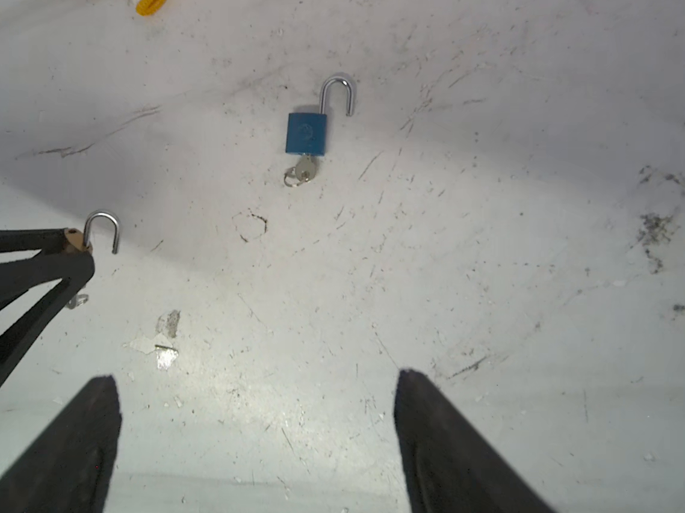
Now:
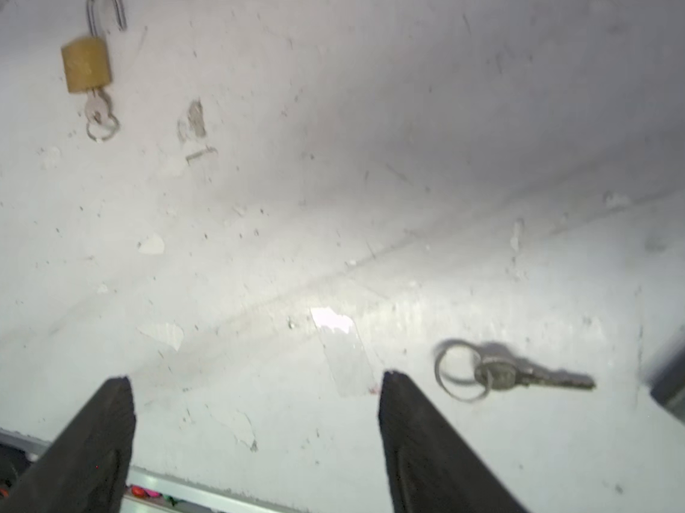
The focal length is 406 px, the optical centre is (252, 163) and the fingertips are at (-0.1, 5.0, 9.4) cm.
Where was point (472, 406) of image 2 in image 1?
out of view
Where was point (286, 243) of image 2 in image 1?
[201, 443]
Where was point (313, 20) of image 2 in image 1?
[270, 308]
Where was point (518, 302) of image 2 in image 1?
out of view
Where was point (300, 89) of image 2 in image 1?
[247, 347]
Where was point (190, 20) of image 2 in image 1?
[193, 256]
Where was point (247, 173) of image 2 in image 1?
[193, 380]
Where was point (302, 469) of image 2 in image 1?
out of view
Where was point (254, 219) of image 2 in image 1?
[186, 414]
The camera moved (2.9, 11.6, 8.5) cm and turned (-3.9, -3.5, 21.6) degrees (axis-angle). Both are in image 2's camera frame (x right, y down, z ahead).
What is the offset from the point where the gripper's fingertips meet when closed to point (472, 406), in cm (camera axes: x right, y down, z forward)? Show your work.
Match in image 1: out of view, so can't triangulate
Depth ≈ 16.7 cm
Right of the camera ≈ 9.1 cm
Down from the camera ≈ 9.4 cm
Offset = (right, down, depth) - fingertips = (9.1, 9.4, 16.7) - (-0.1, 5.0, 9.4) = (9.2, 4.4, 7.3) cm
Between the fingers? no
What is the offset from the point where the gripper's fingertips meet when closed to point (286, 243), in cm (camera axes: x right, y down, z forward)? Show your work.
Match in image 1: (201, 443)
Lens distortion: small, but non-square pixels can throw off triangulation
Depth ≈ 19.2 cm
Right of the camera ≈ 1.6 cm
Down from the camera ≈ 3.5 cm
Offset = (right, down, depth) - fingertips = (1.6, 3.5, 19.2) - (-0.1, 5.0, 9.4) = (1.7, -1.5, 9.8) cm
Between the fingers? no
